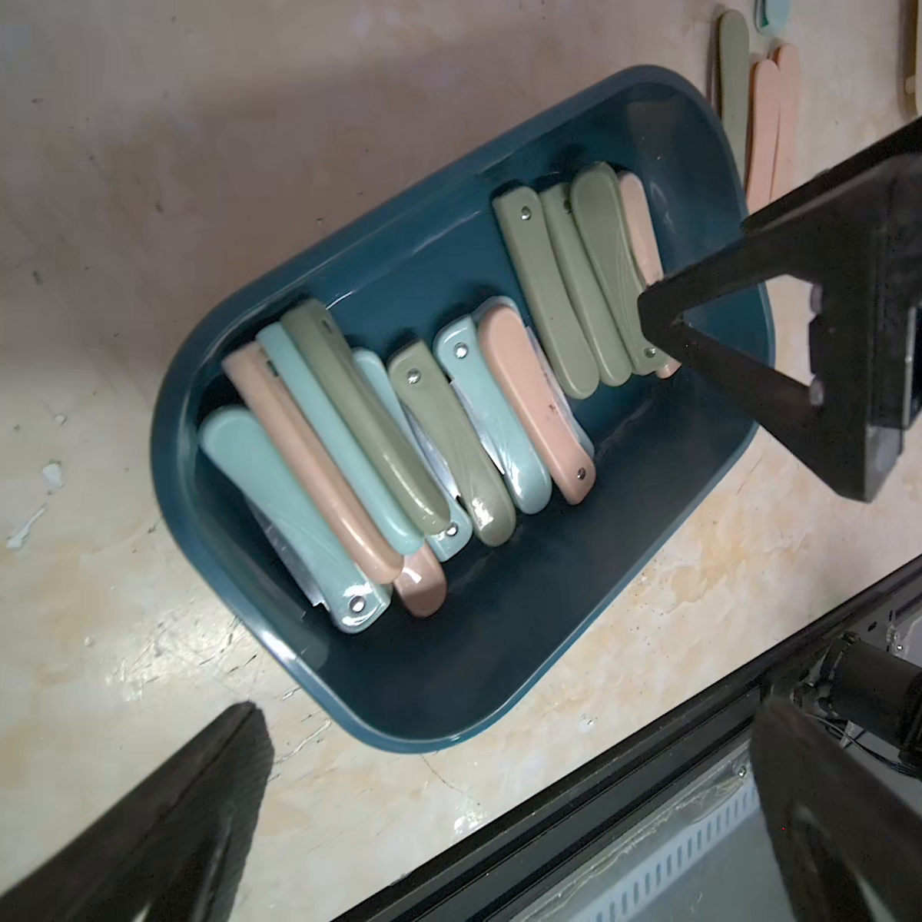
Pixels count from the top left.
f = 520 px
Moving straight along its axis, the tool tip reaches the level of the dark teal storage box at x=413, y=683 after 7.5 cm.
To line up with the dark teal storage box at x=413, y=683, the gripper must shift left.
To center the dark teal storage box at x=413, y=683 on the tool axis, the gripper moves 3.3 cm left and 7.5 cm down.
